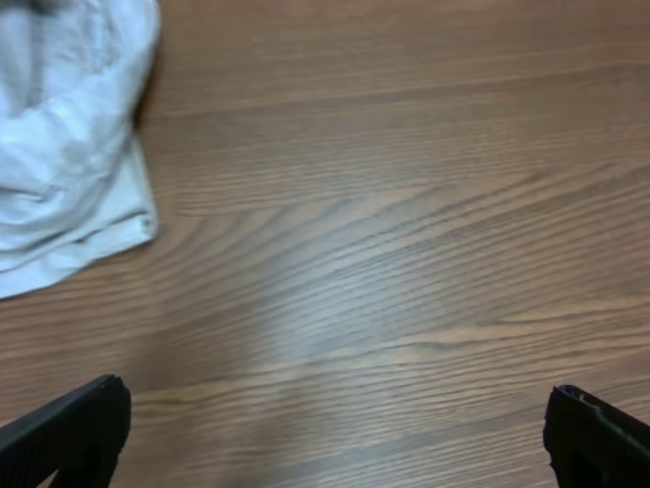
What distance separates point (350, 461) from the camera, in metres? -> 0.321 metres.
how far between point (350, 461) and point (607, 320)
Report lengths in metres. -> 0.248 metres.
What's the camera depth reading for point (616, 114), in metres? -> 0.415 metres.
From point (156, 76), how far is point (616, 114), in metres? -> 0.427 metres.
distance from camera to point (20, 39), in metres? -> 0.317 metres.
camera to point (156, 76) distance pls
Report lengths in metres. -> 0.370 metres.
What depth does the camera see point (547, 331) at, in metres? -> 0.360 metres.
